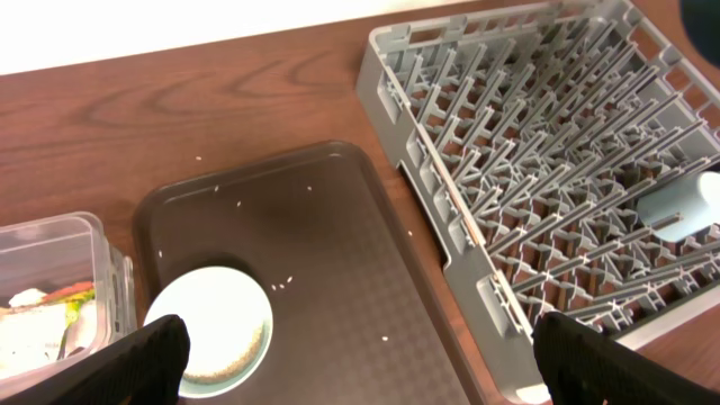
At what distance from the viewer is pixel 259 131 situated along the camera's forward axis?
0.514m

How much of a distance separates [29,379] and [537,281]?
0.488 m

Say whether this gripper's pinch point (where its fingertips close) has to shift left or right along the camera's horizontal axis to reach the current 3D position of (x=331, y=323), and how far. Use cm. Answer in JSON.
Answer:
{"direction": "left", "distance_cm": 3.4}

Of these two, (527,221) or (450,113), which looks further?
(450,113)

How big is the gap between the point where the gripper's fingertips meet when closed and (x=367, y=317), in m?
0.339

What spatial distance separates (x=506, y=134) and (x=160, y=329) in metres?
0.573

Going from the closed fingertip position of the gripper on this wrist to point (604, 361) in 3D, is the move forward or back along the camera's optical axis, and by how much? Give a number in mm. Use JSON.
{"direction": "back", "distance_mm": 26}

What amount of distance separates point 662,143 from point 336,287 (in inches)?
21.85

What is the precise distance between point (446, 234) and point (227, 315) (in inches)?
10.18

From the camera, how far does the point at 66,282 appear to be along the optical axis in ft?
1.261

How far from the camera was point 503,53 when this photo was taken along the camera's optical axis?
0.575 m

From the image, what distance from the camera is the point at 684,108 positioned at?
0.575m

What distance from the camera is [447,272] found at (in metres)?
0.449

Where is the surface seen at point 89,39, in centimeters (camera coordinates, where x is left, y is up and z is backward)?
(37.7, 22.5, -49.9)

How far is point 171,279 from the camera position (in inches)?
16.06

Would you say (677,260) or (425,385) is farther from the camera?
(677,260)

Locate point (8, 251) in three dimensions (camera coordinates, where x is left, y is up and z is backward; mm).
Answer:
(328, -45, -336)

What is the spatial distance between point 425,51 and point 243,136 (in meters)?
0.300

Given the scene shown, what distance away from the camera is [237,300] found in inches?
14.96

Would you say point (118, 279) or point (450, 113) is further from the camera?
point (450, 113)

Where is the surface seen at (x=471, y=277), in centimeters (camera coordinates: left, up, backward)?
(-12.1, -8.3, -40.6)

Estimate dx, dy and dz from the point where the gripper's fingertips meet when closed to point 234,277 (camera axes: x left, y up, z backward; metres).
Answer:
(0.131, -0.043, -0.281)

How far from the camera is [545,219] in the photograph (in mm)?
443

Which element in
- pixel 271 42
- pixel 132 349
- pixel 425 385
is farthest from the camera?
pixel 271 42

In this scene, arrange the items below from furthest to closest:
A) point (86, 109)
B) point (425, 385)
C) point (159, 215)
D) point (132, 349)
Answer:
1. point (86, 109)
2. point (159, 215)
3. point (425, 385)
4. point (132, 349)

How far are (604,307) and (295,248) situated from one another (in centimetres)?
35.9

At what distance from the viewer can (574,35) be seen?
2.160 feet
